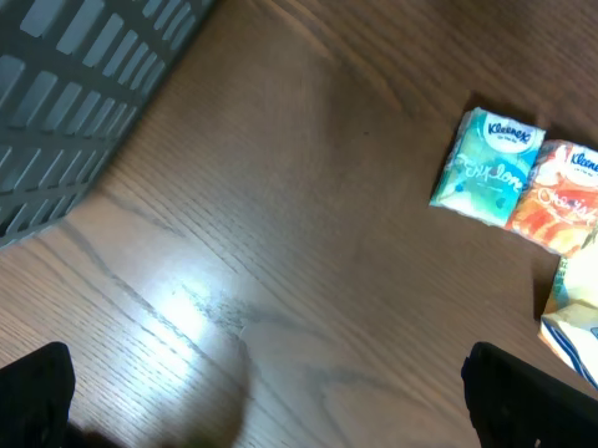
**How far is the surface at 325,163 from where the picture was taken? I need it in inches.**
12.6

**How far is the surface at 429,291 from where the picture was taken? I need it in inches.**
13.3

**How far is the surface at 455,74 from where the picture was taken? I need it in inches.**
12.5

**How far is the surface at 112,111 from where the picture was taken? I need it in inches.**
9.8

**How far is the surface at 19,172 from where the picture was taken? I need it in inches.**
7.5

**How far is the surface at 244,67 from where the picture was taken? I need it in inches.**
12.2

